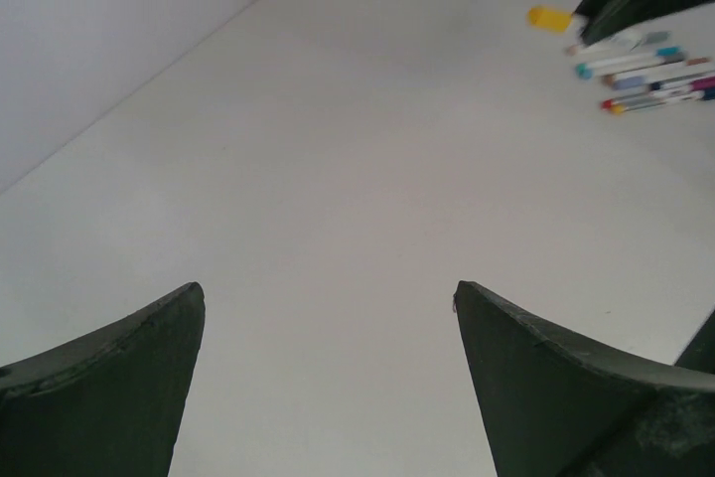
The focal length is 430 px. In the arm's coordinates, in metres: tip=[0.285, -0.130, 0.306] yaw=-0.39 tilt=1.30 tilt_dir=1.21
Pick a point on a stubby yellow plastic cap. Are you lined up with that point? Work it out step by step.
Stubby yellow plastic cap: pixel (550, 19)
Where the gripper would land if lowered straight down: (364, 379)
Offset right in the image ~ 0.132 m
Offset up in the image ~ 0.189 m
Image right, in the arm's axes = (cos(yaw), sin(yaw)) = (cos(-0.39), sin(-0.39)) = (0.925, -0.380)
Image up, in the arm's axes = (-sin(yaw), cos(yaw)) = (0.380, 0.925)
Move = offset right * image right + offset up * image up = 0.132 * (0.925, -0.380) + 0.189 * (0.380, 0.925) = (0.194, 0.125) m
Goal = tip + move = (0.285, -0.130) + (0.194, 0.125) = (0.479, -0.005) m
Length of the move = sqrt(0.194**2 + 0.125**2) = 0.231 m
Lined up (within 0.02 m)? 0.231 >= 0.02, so no
